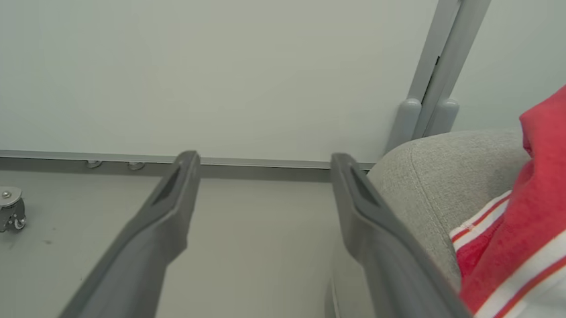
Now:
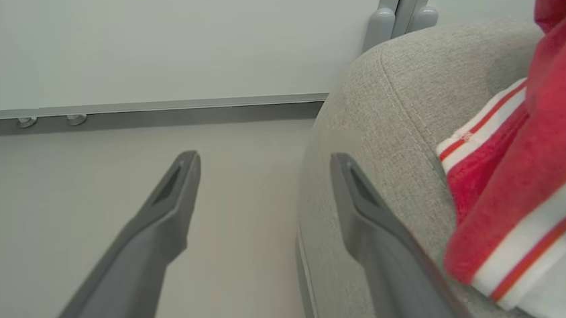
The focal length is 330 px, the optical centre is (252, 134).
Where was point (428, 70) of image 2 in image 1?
[446, 172]
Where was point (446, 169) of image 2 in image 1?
[456, 248]
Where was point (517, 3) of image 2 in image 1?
[529, 101]
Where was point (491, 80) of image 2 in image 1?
[491, 186]
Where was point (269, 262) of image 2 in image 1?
[301, 313]
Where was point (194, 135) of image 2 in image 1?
[237, 191]
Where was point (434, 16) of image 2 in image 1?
[455, 108]
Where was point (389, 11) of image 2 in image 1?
[416, 101]
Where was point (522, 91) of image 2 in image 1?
[506, 201]
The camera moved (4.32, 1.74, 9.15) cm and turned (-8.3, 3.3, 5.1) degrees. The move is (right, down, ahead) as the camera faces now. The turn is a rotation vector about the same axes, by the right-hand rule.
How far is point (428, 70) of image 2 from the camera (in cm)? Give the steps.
Match in image 1: (446, 172)
Lens distortion: small
Corrected for the turn = (446, 172) rotated by (8.3, -3.3, -5.1) degrees = (421, 108)
Parallax in y = 108 − 70 = 38 px
Pixels from centre = 108 − 134 = -26 px
Depth = (focal length × move down − pixels from centre × move ahead) / parallax = (330 × 1.74 − (-26) × 9.15) / 38 = (574.2 − (-237.9)) / 38 = 812.1 / 38 = 21.4 cm
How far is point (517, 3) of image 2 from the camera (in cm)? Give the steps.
Match in image 1: (529, 101)
Lens distortion: too large to triangulate
Depth ≈ 50.0 cm
